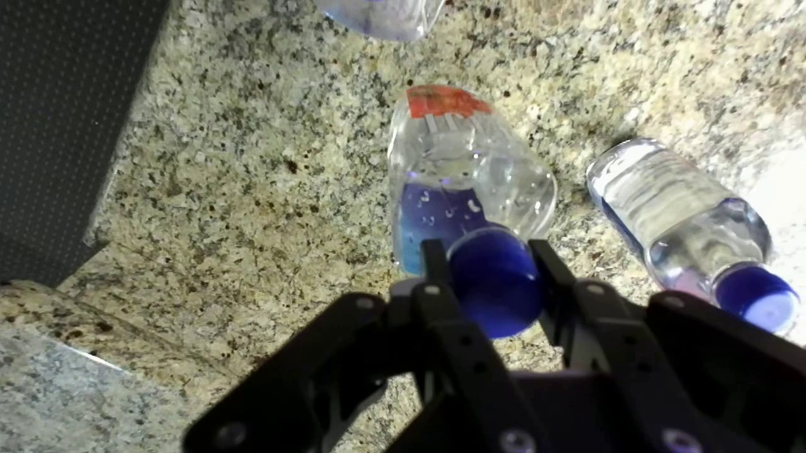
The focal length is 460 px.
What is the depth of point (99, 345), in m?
0.337
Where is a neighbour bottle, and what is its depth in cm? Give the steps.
Pixel: (390, 19)
Edge pixels: (334, 20), (435, 20)
Span in pixels = 435 - 334 = 101 px
Physical span: about 4.7 cm
Distance from the camera = focal length * physical span / span in pixels = 460 * 4.7 / 101 = 21.4 cm
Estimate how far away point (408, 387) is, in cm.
49.7
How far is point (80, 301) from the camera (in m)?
0.356
